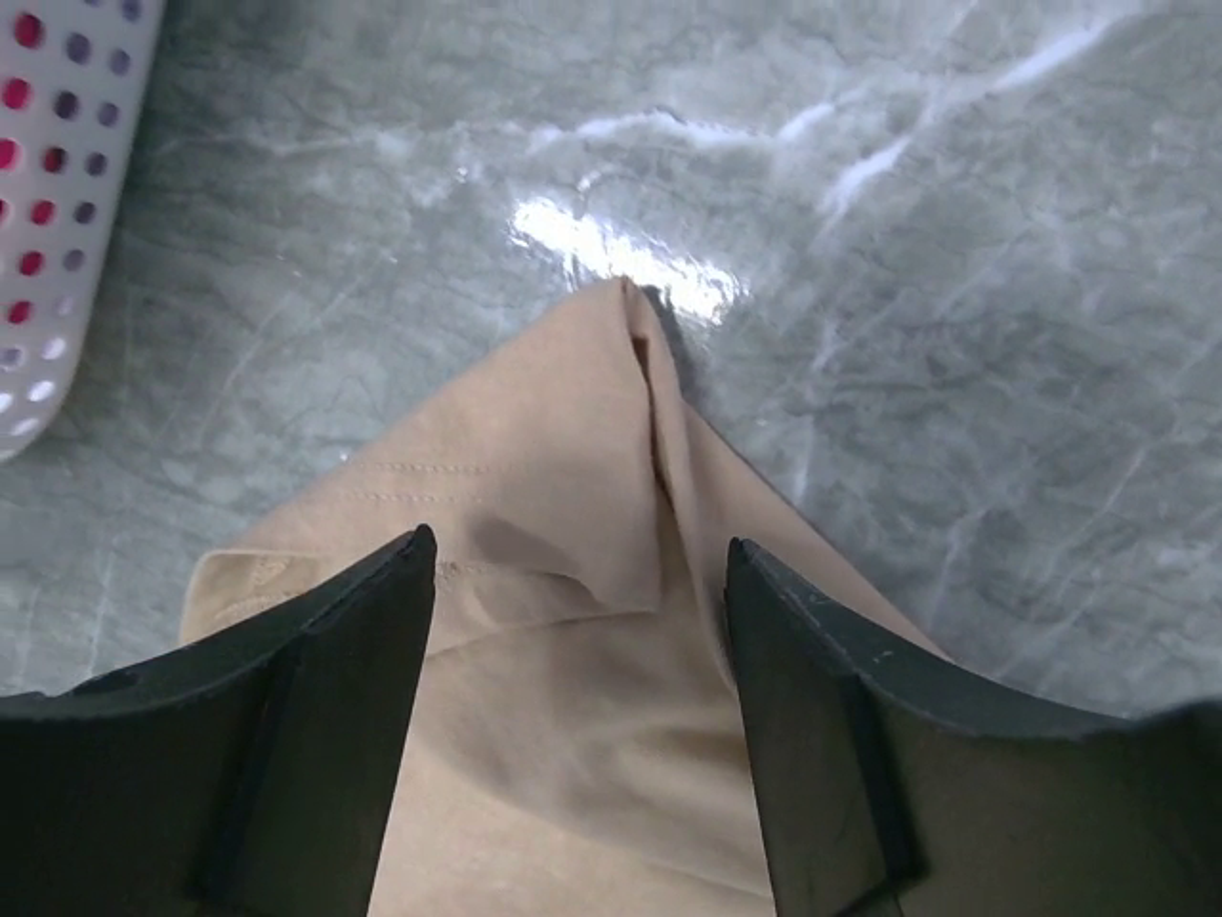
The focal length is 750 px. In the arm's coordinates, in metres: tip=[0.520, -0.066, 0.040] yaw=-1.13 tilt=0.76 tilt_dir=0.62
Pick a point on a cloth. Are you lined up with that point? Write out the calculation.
Cloth: pixel (575, 782)
Going straight down, the gripper lands at: (591, 537)
Offset right in the picture ≈ -0.004 m
Offset up in the picture ≈ -0.060 m
Picture right, in the arm's axes = (cos(yaw), sin(yaw)) = (cos(-1.13), sin(-1.13)) = (0.427, -0.904)
Picture up, in the arm's axes = (-sin(yaw), cos(yaw)) = (0.904, 0.427)
Move = offset right * picture right + offset up * picture up = -0.004 * (0.427, -0.904) + (-0.060) * (0.904, 0.427) = (-0.056, -0.022) m
Goal = tip + move = (0.520, -0.066) + (-0.056, -0.022) = (0.464, -0.088) m
Length of the move = sqrt((-0.056)^2 + (-0.022)^2) = 0.060 m
Lined up (within 0.02 m)? 0.060 >= 0.02, so no
